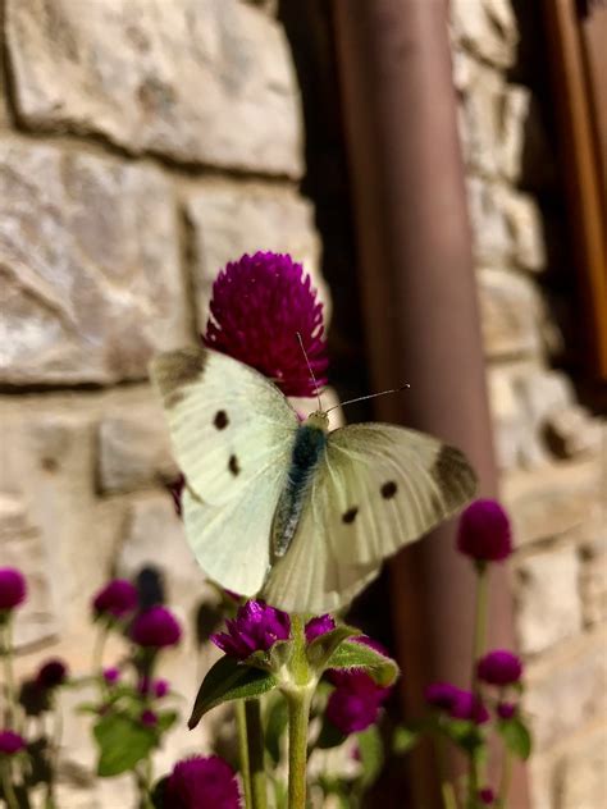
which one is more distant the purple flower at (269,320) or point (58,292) point (58,292)
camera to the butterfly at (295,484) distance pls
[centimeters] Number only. 19
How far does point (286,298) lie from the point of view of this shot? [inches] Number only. 7
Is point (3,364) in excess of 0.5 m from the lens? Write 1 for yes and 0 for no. 0
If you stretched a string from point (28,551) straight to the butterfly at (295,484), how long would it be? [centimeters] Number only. 11
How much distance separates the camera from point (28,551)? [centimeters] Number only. 28
